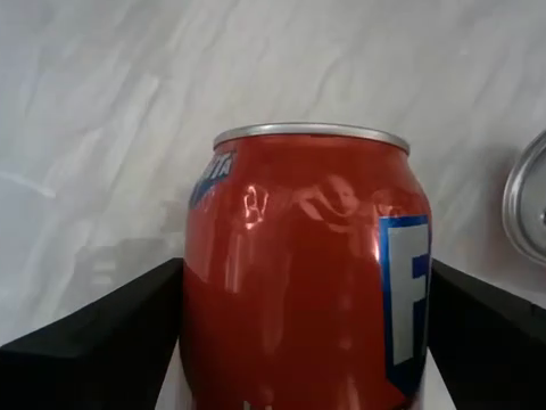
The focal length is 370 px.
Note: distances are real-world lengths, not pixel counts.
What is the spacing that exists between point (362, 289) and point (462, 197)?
9.0 cm

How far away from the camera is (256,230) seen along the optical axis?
0.243 ft

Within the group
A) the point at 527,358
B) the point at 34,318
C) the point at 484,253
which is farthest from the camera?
the point at 484,253

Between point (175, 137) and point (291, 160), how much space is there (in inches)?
2.41

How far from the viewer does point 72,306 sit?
11.8 centimetres

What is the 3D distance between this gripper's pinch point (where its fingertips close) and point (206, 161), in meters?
0.048

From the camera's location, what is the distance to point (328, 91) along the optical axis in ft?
0.433

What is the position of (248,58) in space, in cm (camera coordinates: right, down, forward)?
(-0.9, -5.1, 12.7)

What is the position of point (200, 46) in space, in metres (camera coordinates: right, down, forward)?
(-0.025, -0.054, 0.124)

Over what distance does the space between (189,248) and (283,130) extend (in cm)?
3.5

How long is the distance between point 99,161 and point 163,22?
0.168 feet

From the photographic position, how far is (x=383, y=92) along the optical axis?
13.6 centimetres

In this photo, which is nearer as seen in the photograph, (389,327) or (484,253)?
(389,327)

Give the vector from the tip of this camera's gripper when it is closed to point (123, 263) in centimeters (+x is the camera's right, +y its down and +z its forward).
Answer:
(-5.6, -0.1, 1.1)

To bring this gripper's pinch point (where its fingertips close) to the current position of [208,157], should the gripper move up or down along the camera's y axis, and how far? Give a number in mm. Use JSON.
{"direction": "up", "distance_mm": 36}

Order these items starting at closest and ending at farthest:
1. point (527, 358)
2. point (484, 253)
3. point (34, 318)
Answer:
1. point (527, 358)
2. point (34, 318)
3. point (484, 253)

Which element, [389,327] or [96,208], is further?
[96,208]

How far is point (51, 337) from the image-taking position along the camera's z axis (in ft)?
0.192

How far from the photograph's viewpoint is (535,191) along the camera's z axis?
0.145m

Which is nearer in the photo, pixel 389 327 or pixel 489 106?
pixel 389 327

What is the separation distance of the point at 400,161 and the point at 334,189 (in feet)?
0.070

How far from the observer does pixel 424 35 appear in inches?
5.45

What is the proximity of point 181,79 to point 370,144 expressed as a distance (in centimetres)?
7.4

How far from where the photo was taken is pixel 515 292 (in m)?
0.145

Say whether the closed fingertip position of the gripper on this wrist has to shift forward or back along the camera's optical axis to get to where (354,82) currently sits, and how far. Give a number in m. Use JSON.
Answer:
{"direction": "forward", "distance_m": 0.024}

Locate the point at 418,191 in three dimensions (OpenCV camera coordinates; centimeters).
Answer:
(3.2, -0.3, 8.3)

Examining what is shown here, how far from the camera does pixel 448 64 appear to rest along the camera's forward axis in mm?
140
